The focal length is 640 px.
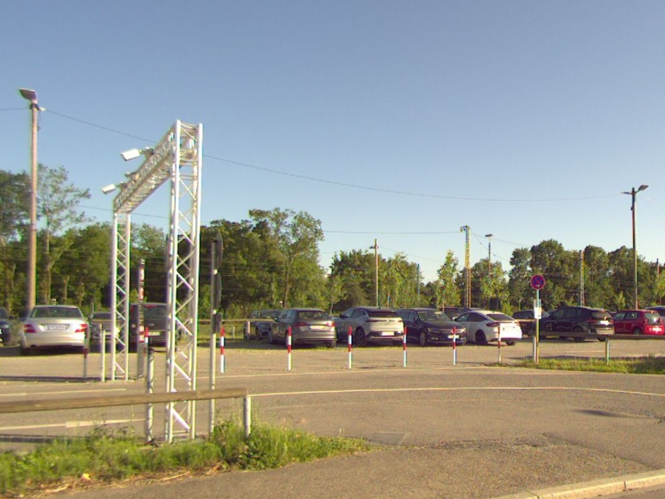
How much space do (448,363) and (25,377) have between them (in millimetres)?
9282

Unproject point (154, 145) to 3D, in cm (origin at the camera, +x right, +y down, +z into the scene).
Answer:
(-221, -126, 900)

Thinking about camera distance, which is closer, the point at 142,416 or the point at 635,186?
the point at 142,416

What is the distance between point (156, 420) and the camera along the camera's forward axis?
888 centimetres

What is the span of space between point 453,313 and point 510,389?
20.0m

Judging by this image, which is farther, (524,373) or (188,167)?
(524,373)

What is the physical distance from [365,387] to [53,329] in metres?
11.7

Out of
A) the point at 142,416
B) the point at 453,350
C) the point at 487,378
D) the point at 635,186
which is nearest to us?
the point at 142,416

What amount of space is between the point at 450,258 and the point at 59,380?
20.7 metres

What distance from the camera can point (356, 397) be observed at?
430 inches

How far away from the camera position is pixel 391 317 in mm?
24642

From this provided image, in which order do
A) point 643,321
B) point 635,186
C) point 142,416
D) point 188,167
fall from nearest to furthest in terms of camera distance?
point 188,167 → point 142,416 → point 643,321 → point 635,186

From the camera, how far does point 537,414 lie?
9151 mm

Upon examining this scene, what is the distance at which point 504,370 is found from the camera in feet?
47.5

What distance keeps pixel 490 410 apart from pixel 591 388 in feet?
10.8

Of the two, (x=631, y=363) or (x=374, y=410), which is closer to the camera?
(x=374, y=410)

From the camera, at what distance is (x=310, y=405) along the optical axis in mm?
9950

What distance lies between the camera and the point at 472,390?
38.0 ft

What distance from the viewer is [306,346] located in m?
21.9

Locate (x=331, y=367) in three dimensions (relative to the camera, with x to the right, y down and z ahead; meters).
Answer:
(0.00, 2.69, 15.36)

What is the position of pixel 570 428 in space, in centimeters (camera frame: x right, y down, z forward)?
(316, 230, 810)

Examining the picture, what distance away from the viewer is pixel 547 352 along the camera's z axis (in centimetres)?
1997

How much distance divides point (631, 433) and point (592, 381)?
510cm
